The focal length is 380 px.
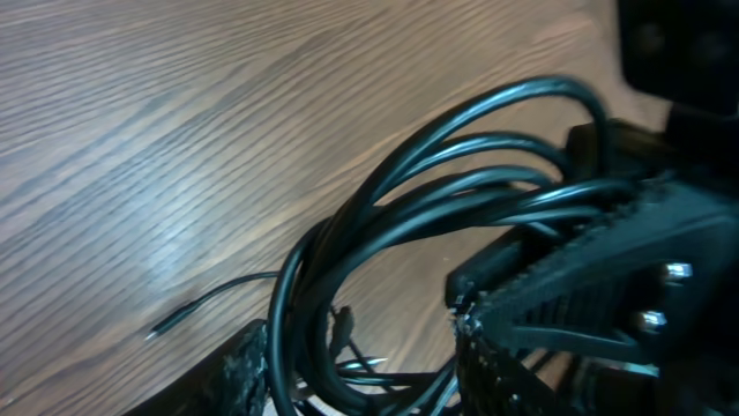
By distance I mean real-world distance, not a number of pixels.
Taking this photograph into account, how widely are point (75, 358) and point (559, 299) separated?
0.881 ft

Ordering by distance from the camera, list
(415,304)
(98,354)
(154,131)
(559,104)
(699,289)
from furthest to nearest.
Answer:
(559,104)
(415,304)
(154,131)
(98,354)
(699,289)

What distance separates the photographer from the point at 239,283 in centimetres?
28.3

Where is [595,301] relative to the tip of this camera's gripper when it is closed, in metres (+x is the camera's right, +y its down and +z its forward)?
(0.073, -0.004, 0.023)

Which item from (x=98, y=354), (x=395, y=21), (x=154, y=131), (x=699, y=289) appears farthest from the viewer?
(x=395, y=21)

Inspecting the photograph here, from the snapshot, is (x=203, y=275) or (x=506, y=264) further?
(x=203, y=275)

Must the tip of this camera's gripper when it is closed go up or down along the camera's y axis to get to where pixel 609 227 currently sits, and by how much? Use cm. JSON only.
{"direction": "up", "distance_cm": 2.8}

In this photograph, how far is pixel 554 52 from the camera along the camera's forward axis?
604mm

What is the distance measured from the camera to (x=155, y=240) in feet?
0.848

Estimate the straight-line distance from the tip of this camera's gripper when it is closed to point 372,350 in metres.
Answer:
0.255

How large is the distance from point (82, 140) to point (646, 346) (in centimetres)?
32.2

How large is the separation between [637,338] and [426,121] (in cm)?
32.8

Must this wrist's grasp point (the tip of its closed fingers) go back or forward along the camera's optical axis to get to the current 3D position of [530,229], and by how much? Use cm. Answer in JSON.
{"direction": "forward", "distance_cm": 1.9}

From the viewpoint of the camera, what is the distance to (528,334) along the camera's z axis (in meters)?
0.119

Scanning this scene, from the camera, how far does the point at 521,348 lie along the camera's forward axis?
12.2cm

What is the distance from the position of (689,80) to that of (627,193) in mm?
37

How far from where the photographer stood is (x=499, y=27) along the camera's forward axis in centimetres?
53.1

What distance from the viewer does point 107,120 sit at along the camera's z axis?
0.256m

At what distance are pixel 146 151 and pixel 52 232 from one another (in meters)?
0.075

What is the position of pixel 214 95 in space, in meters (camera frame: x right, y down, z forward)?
(-0.125, -0.090, 0.298)

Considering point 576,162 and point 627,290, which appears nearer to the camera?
point 627,290

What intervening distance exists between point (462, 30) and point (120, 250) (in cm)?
45.2

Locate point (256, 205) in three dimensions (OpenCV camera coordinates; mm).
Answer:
(-91, -3, 301)

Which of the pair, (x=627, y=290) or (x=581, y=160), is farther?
(x=581, y=160)

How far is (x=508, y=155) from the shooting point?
1.596 feet

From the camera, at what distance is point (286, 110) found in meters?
0.330

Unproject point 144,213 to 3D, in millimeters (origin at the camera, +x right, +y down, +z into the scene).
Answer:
(-156, 3, 258)
